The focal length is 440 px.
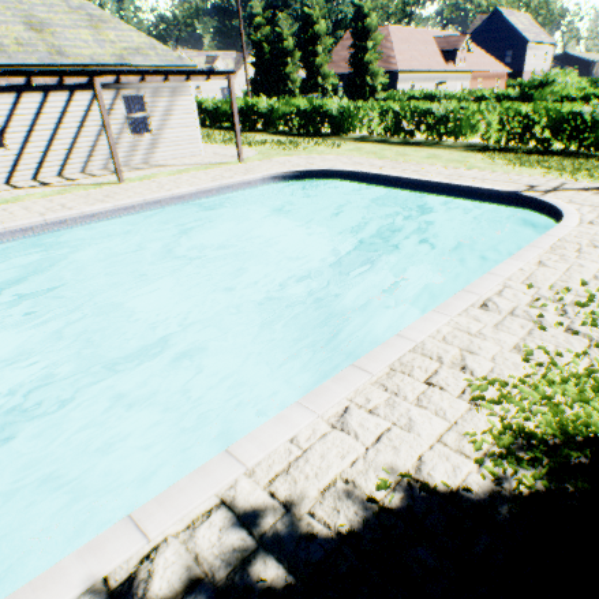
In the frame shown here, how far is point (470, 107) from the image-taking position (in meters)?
19.7

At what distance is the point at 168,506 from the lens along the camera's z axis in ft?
10.8

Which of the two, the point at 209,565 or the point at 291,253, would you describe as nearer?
the point at 209,565

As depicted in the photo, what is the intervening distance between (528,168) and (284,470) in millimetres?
14698

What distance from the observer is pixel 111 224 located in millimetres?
12465

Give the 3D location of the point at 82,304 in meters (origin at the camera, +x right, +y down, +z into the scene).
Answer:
(-5.78, 0.18, 12.53)

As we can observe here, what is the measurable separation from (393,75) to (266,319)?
4014cm

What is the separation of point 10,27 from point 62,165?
4.32 metres

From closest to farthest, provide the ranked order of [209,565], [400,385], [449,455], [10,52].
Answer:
1. [209,565]
2. [449,455]
3. [400,385]
4. [10,52]

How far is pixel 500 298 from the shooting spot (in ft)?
19.7

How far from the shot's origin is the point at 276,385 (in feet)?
29.1

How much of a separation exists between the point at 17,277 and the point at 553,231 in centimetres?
1222

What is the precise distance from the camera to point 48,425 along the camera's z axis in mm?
8100

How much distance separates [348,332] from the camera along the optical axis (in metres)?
10.9

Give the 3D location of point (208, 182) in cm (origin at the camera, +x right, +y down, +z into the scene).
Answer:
(-286, -376, 1472)

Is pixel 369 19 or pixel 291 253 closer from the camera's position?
pixel 291 253

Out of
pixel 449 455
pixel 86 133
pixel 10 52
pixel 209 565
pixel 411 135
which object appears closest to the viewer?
pixel 209 565

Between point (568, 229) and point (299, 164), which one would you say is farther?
point (299, 164)

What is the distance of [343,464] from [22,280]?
10699 millimetres

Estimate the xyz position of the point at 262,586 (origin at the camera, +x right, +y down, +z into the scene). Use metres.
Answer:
(-0.22, 1.82, 2.72)

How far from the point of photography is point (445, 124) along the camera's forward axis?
20.0 metres

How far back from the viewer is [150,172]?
55.2 feet

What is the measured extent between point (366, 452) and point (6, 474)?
6217 mm
